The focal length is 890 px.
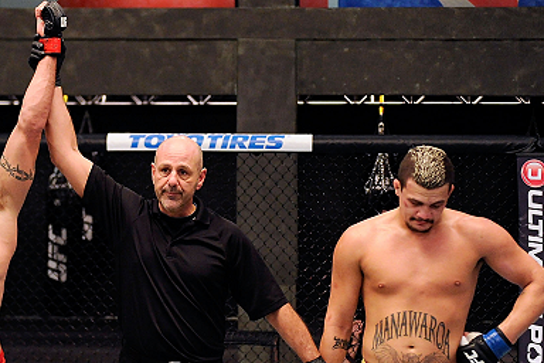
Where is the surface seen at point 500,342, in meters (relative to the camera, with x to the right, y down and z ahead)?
(0.87, 0.61, 3.43)

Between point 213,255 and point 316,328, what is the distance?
5.87 m

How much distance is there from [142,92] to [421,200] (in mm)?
4305

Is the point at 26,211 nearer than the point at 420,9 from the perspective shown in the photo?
No

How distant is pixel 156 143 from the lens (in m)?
5.01

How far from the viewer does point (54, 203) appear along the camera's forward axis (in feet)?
29.4

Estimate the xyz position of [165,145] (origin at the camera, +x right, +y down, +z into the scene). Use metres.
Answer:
(-0.38, -0.13, 3.17)

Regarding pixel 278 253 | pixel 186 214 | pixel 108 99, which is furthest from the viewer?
pixel 108 99

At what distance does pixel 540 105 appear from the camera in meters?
9.25

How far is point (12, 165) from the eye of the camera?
325 cm

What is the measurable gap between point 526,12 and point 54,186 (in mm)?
4744

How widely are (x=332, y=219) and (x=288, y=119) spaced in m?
2.77

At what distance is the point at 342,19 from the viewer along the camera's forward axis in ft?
23.4

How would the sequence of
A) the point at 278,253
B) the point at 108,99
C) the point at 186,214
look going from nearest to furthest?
the point at 186,214 < the point at 278,253 < the point at 108,99

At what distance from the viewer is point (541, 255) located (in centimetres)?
527

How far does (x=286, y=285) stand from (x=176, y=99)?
3369 mm

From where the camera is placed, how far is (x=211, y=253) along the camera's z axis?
326 centimetres

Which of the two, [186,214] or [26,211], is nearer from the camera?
[186,214]

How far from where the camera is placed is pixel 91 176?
332 centimetres

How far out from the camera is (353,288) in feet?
11.5

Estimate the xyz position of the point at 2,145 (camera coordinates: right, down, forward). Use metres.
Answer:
(-1.64, -0.22, 5.36)

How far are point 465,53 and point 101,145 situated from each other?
329 cm

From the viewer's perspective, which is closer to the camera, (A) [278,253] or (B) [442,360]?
(B) [442,360]
